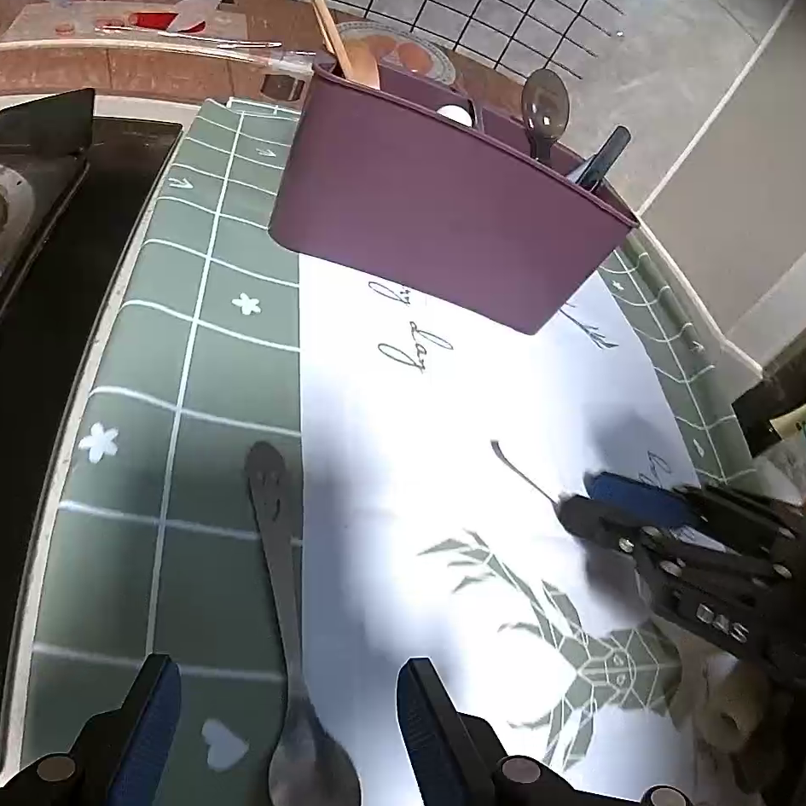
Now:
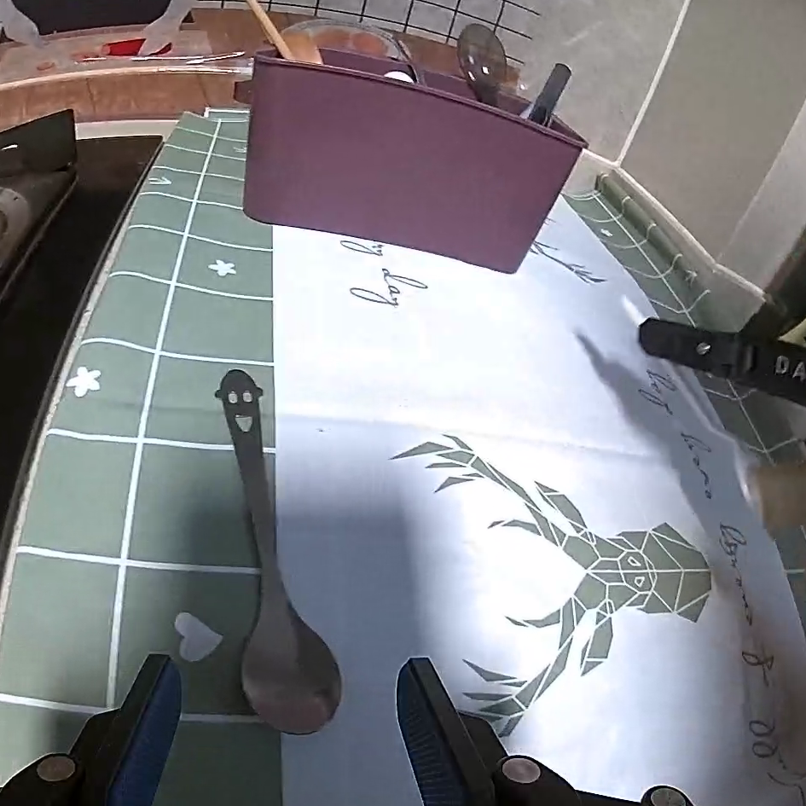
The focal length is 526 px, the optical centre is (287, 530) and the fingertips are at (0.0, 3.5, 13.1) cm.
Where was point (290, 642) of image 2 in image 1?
[313, 751]
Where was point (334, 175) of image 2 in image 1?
[376, 212]
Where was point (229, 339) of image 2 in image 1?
[254, 397]
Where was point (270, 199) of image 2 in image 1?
[303, 225]
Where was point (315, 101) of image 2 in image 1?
[371, 130]
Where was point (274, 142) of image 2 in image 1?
[319, 166]
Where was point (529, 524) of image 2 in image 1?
[532, 626]
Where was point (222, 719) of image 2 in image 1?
out of view
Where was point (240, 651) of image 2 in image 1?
[265, 759]
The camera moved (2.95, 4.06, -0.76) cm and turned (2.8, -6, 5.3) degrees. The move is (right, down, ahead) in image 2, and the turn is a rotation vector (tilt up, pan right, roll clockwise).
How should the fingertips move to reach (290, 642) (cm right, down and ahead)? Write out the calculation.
Same point in image 1: (313, 751)
Lens distortion: too large to triangulate
Depth: about 15.6 cm
Right of the camera = (x - centre x) * depth / focal length = (290 - 287) * 15.6 / 526 = 0.1 cm
Down from the camera = (y - centre y) * depth / focal length = (642 - 530) * 15.6 / 526 = 3.3 cm
From the fingertips = (right, down, depth) - fingertips = (0.1, 3.3, 15.6) - (0.0, 3.5, 13.1) = (0.1, -0.2, 2.5) cm
Between the fingers? no
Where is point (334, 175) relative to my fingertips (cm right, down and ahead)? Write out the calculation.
Same point in image 1: (376, 212)
Lens distortion: large, but it mostly cancels out here
With the camera's turn undone = (376, 212) rotated by (-2.8, 6, -5.3) degrees = (402, 231)
Parallax in x = 402 - 334 = 68 px
Pixels from centre = 402 - 287 = 115 px
Depth = (focal length * move right - pixels from centre * move ahead) / parallax = (526 * 2.95 - 115 * (-0.76)) / 68 = (1551.7 - (-87.4)) / 68 = 1639.1 / 68 = 24.1 cm
Right of the camera: about 2.6 cm
Down from the camera: about -19.6 cm
From the fingertips = (right, down, depth) - fingertips = (2.6, -19.6, 24.1) - (0.0, 3.5, 13.1) = (2.6, -23.1, 11.0) cm
Between the fingers? no
